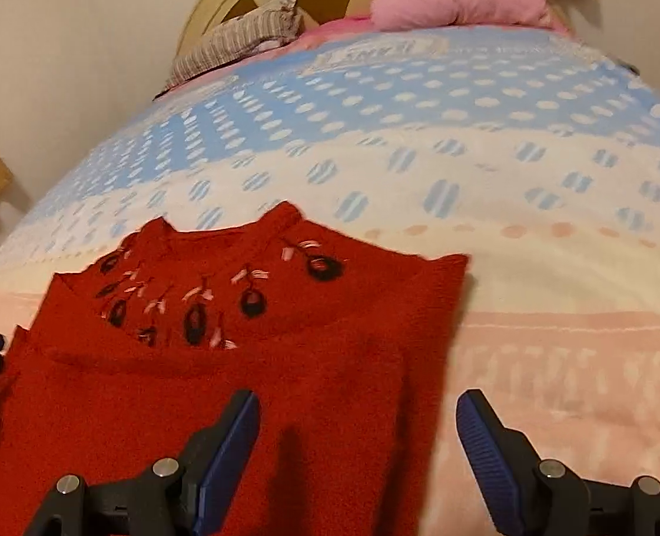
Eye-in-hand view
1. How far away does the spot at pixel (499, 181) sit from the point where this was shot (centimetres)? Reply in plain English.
Along the camera's viewing axis, the spot at pixel (499, 181) is 24.6 cm out.
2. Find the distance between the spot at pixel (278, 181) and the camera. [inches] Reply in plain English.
Measured from the camera, the spot at pixel (278, 181) is 13.0 in away.
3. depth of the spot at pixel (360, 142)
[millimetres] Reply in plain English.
Along the camera's viewing axis, the spot at pixel (360, 142) is 335 mm out.
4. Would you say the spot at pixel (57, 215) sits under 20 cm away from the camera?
nope
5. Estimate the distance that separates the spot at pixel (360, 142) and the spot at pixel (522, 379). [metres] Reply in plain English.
distance from the spot at pixel (360, 142) to the spot at pixel (522, 379) is roughly 0.264 m
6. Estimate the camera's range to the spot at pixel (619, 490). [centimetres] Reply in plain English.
The distance from the camera to the spot at pixel (619, 490) is 5.4 cm.
